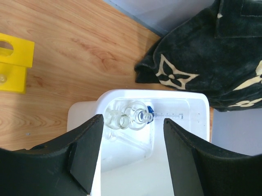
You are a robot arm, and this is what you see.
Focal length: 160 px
**What distance separates the spot at pixel (235, 84) from the spot at pixel (69, 108)? [metres]**
0.449 m

**From where this photo was taken, how far away is the spot at pixel (69, 108)? [metres]**
0.359 m

**distance from camera to the flask @ (137, 116)? [metres]**
0.410 m

